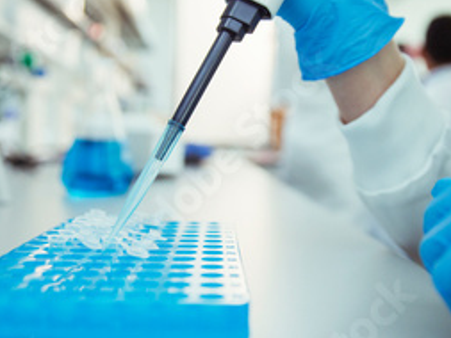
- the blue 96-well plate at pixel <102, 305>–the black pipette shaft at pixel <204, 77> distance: 103 mm
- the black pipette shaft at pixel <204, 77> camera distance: 228 mm
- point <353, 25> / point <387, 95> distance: 37 mm
